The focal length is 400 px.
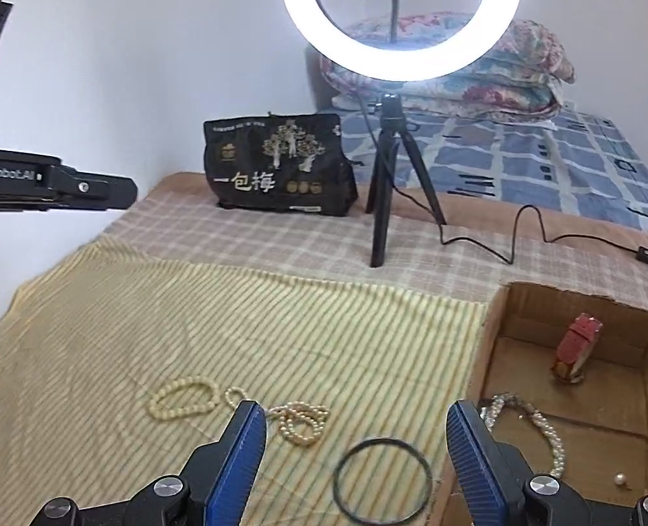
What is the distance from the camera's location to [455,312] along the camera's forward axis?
14.82 inches

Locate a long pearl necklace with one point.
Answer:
(543, 439)

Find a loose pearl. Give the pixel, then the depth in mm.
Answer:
(621, 479), 195 mm

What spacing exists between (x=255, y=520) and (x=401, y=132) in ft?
1.379

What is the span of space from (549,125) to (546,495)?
1225mm

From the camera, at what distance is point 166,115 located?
2.389 ft

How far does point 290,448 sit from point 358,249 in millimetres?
282

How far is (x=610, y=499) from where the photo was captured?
0.620 feet

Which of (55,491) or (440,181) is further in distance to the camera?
(440,181)

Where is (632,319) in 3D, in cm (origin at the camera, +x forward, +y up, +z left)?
(26.5, -4.2, -26.3)

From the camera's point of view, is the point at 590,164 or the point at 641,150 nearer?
the point at 590,164

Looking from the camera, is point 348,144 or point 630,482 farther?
point 348,144

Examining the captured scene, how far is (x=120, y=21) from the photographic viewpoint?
21.91 inches

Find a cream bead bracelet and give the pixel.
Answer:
(183,398)

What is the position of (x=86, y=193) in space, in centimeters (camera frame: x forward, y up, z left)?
(17.9, 3.9, 12.3)

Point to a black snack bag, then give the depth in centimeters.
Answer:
(280, 164), 57.1 centimeters

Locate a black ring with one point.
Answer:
(382, 482)

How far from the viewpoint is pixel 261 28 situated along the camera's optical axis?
0.917 metres

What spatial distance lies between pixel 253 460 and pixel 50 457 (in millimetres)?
321

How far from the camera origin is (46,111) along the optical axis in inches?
19.17

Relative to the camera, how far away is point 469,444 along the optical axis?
8.8 centimetres

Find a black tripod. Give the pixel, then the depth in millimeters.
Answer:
[387,186], 458 millimeters

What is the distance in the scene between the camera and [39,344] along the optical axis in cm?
40.5
